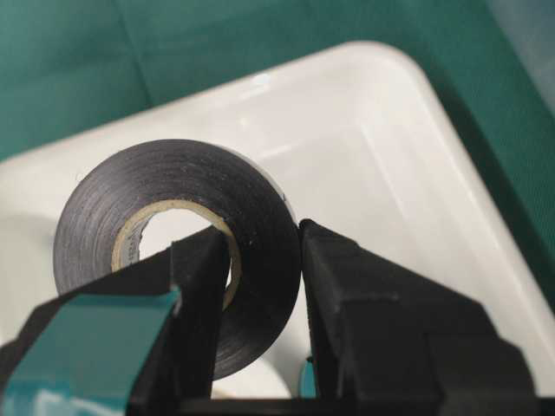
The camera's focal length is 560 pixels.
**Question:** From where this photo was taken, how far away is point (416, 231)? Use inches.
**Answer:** 11.4 inches

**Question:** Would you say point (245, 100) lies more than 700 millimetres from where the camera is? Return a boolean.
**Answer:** false

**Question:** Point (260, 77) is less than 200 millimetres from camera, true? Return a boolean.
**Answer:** false

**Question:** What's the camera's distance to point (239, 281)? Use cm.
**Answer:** 14.5 centimetres

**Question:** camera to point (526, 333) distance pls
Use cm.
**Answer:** 25.2 centimetres

